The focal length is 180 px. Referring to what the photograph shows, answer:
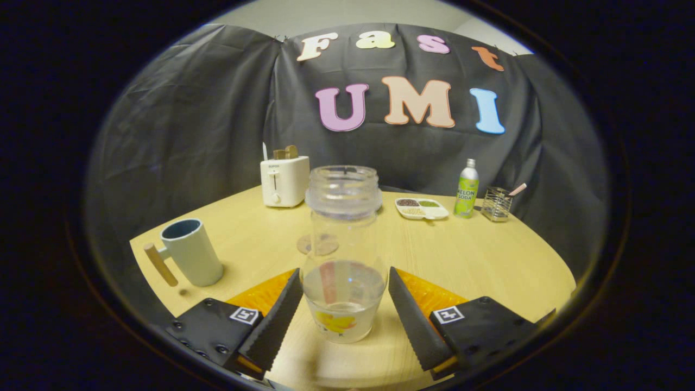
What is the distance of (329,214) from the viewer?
3.34 inches

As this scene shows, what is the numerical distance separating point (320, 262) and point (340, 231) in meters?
0.031

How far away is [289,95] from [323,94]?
9.51 inches

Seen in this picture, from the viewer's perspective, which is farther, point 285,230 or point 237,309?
point 285,230

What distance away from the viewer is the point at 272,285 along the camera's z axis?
0.106 meters

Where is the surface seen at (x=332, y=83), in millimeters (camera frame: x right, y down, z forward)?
(-96, -710, 725)

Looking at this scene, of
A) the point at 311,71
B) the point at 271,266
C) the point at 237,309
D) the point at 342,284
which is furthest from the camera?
the point at 311,71

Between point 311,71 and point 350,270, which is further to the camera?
point 311,71

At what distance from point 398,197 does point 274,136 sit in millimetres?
827

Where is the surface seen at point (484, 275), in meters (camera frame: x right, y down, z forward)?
(0.225, 0.140, 0.210)

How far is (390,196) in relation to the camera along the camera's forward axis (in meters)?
0.630

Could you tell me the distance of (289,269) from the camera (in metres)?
0.257

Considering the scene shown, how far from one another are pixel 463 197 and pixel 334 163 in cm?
66.5

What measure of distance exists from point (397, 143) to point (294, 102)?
64.4cm

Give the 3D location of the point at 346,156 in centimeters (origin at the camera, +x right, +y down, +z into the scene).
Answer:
(-2.4, -26.6, 87.3)

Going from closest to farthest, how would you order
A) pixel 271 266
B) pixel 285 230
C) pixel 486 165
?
pixel 271 266 → pixel 285 230 → pixel 486 165

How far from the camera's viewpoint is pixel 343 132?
82.2 cm

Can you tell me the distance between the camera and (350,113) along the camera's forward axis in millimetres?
772

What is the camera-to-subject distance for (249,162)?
0.852m

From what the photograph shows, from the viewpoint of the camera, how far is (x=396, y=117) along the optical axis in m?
0.710

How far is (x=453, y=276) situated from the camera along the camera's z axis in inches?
8.87

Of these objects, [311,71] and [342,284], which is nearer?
[342,284]

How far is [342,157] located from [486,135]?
73.3 centimetres
